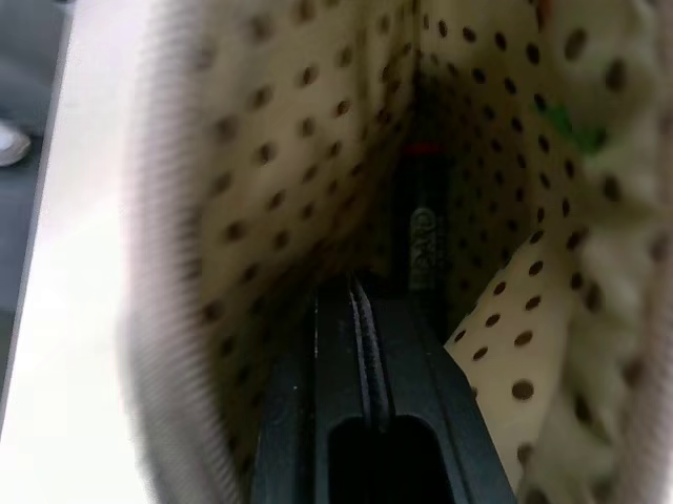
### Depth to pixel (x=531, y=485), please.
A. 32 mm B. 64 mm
B.

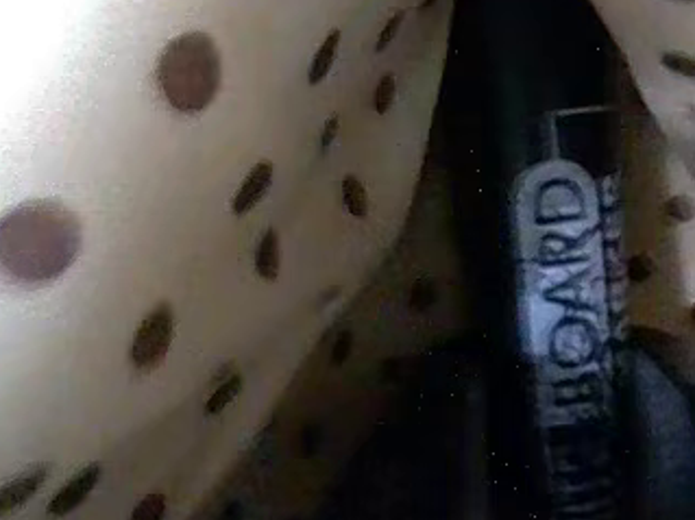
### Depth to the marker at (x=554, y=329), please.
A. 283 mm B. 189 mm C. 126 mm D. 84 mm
D.

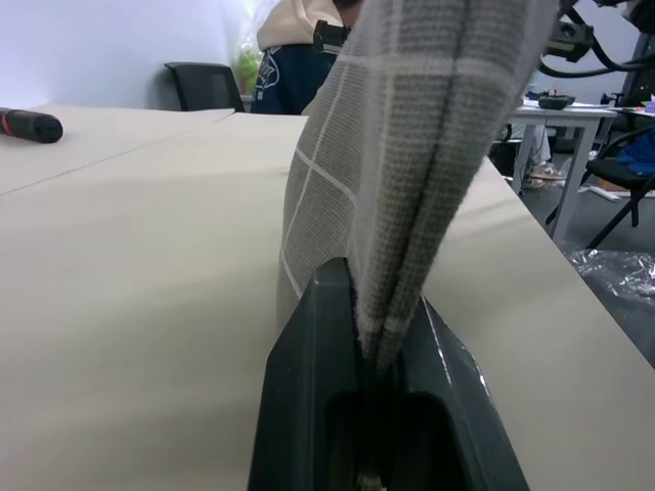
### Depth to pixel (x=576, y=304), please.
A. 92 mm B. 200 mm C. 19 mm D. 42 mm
B.

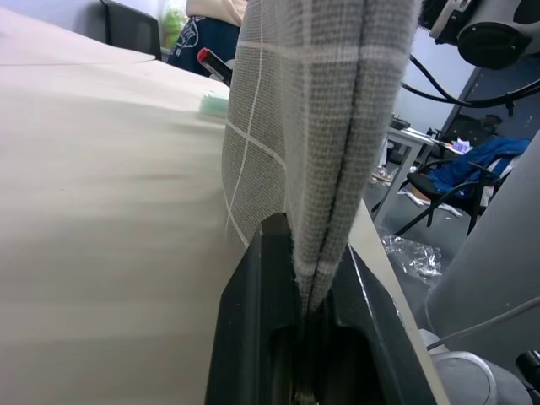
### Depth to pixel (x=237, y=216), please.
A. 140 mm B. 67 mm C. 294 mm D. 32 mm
A.

